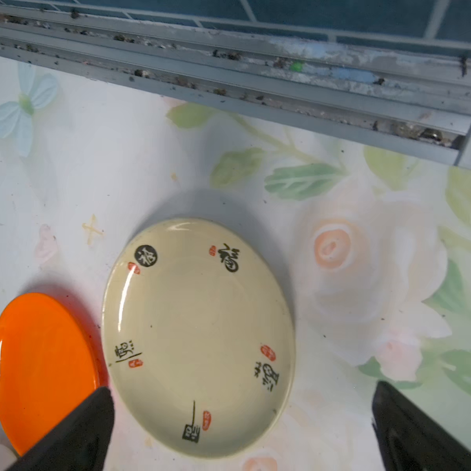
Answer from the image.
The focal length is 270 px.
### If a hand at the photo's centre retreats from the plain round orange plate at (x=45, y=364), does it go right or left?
Right.

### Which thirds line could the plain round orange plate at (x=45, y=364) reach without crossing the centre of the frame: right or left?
Left.

